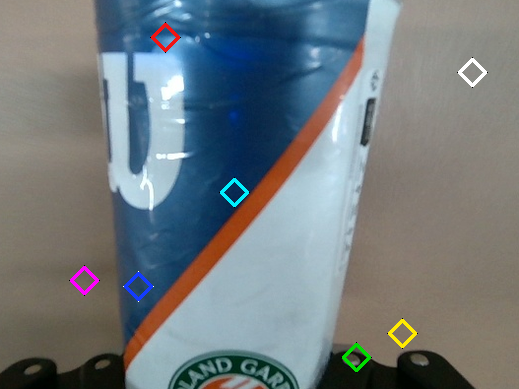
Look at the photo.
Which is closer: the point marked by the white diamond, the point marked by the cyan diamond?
the point marked by the cyan diamond
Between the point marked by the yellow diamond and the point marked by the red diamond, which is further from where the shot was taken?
the point marked by the yellow diamond
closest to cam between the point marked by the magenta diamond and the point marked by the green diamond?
the point marked by the green diamond
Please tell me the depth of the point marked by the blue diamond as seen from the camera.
9.4cm
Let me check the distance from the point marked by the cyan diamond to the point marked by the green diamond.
6.7cm
